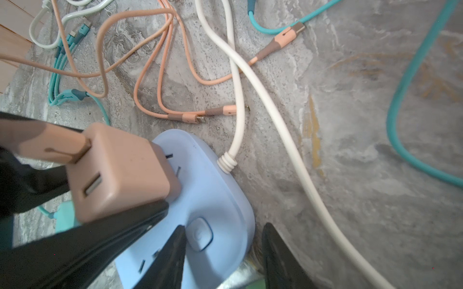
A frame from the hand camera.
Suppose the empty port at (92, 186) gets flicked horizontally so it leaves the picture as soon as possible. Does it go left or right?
left
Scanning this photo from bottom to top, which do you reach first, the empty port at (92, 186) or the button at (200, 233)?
the button
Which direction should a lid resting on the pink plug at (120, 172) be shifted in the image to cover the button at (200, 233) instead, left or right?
right
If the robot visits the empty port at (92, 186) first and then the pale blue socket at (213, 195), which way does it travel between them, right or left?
right
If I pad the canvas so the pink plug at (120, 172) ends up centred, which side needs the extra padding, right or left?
left
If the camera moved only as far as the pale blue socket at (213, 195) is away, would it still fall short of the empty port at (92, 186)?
no
